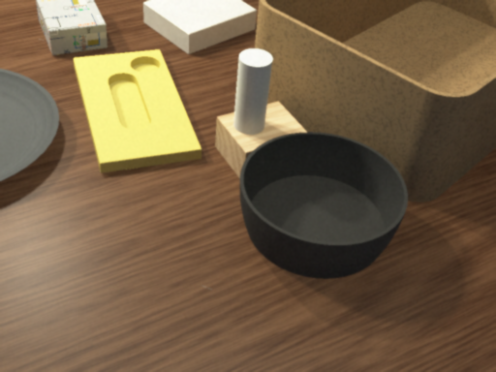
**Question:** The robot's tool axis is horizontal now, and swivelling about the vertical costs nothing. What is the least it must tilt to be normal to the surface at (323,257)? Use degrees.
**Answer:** 7 deg

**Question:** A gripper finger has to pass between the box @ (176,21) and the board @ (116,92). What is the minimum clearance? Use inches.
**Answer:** 1 in

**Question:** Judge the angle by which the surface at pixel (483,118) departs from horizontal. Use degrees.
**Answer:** 90 deg

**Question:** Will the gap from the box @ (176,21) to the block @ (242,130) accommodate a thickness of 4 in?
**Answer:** yes

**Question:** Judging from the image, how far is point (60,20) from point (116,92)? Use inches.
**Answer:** 4 in

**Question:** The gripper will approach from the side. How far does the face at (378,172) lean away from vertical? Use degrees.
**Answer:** 7 deg

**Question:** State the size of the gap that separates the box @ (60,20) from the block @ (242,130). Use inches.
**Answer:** 8 in

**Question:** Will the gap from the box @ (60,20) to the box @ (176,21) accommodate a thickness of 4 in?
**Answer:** no

